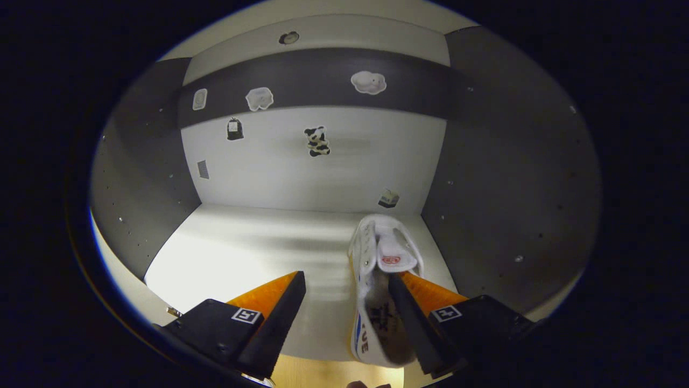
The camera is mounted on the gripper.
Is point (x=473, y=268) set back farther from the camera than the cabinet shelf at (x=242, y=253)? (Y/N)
N

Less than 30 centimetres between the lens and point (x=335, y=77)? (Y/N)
Y

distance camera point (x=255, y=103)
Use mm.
Point (x=255, y=103) sits about 204 millimetres away.

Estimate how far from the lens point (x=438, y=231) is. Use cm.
Maybe 25.0 centimetres.

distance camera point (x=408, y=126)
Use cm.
It's about 23.3 centimetres away.

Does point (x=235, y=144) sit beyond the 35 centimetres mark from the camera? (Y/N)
N

